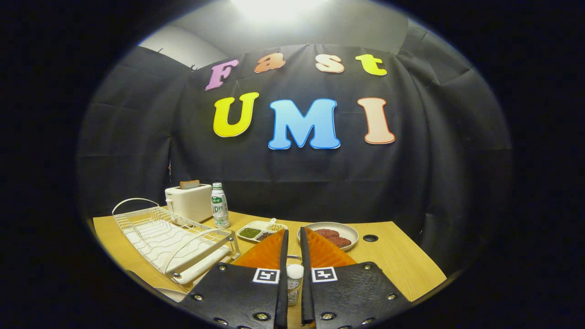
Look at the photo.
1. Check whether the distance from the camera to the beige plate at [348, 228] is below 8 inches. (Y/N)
N
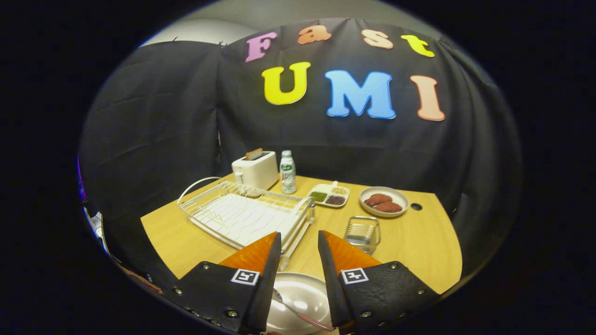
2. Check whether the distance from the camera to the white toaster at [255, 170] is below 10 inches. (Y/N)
N
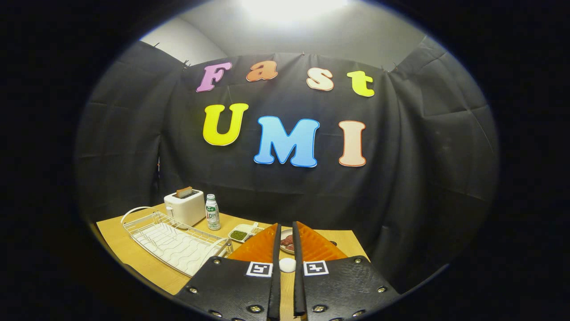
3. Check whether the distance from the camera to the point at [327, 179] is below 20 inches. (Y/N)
N
